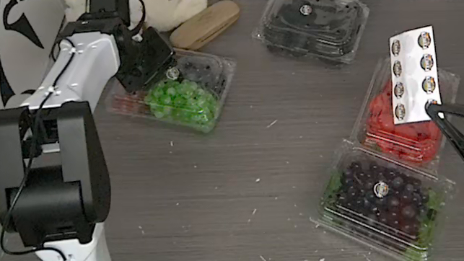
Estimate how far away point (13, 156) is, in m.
0.522
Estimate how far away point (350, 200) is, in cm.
85.9
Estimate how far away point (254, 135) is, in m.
1.019
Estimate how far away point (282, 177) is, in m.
0.958
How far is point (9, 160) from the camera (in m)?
0.522
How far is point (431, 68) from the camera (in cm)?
69.2
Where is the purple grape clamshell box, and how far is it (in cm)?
(397, 210), 84.2 cm
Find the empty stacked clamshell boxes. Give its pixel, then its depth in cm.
(299, 17), 109.0 cm
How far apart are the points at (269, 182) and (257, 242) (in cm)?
10.4
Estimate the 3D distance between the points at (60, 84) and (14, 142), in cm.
8.2
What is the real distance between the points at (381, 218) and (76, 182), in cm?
48.1
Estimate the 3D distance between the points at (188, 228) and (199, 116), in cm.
18.9
